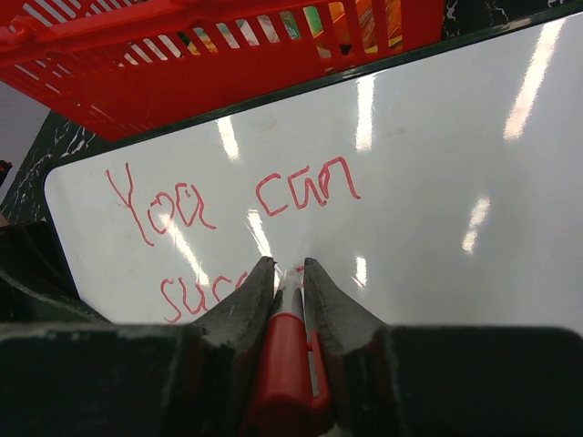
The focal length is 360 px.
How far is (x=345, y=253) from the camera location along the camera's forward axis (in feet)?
0.68

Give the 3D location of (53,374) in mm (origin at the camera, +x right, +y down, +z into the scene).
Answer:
(-21, 13, 31)

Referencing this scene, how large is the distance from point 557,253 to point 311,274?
0.440 ft

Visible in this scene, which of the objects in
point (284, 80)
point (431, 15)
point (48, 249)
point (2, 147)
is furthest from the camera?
point (2, 147)

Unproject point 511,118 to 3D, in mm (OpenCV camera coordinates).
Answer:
(104, -50, 169)

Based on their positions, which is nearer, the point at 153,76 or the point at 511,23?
the point at 511,23

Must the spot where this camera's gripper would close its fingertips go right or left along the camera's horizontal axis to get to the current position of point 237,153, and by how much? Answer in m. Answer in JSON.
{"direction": "left", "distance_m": 0.033}

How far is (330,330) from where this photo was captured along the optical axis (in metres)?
0.07

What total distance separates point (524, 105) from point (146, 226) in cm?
23.2

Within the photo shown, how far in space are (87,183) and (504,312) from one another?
0.897ft

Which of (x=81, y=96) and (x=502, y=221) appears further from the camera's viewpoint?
(x=81, y=96)

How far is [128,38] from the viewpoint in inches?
9.42

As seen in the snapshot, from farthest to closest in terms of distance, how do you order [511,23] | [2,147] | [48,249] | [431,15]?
[2,147], [48,249], [431,15], [511,23]

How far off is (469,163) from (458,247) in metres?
0.04

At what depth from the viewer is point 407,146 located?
0.19 metres

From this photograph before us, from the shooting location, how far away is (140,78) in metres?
0.30

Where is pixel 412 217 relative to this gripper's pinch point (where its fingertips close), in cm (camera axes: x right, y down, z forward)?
(6.5, -2.2, 4.3)

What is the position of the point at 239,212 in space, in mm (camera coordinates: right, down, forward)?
(-35, -6, 223)

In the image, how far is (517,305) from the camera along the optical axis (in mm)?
182

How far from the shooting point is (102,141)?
58.8 cm

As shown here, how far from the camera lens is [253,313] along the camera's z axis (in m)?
0.09

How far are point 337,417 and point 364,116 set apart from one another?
0.517ft

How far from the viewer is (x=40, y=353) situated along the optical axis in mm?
32

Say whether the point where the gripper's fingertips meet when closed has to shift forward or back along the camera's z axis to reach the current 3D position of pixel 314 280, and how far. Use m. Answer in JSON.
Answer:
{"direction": "back", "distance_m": 0.035}

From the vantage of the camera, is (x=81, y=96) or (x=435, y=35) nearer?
(x=435, y=35)

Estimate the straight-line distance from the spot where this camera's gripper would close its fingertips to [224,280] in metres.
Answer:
0.10

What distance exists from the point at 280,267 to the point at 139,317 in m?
0.12
